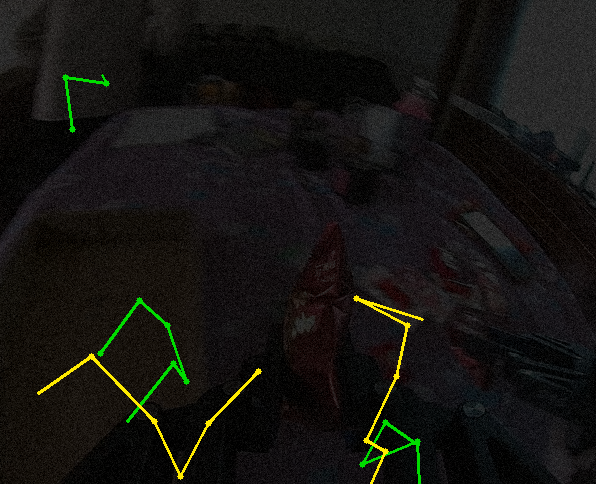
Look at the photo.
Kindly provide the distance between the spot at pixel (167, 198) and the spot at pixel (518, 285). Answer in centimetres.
51.5 centimetres
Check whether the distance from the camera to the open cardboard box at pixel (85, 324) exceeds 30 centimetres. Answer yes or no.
No
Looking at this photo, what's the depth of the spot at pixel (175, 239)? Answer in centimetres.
29.0 centimetres
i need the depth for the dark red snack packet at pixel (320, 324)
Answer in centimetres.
8.6 centimetres
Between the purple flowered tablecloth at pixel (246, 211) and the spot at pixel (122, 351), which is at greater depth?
The purple flowered tablecloth at pixel (246, 211)
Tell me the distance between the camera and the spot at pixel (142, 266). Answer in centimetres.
25.5 centimetres
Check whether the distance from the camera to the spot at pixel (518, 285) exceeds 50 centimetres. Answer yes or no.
No
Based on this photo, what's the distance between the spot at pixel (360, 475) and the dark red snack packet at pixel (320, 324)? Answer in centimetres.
15.7 centimetres
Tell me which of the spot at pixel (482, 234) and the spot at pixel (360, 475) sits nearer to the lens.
The spot at pixel (360, 475)
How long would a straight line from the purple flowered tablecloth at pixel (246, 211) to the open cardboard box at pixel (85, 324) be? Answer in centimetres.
22.3 centimetres
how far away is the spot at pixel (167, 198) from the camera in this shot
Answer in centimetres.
34.5 centimetres
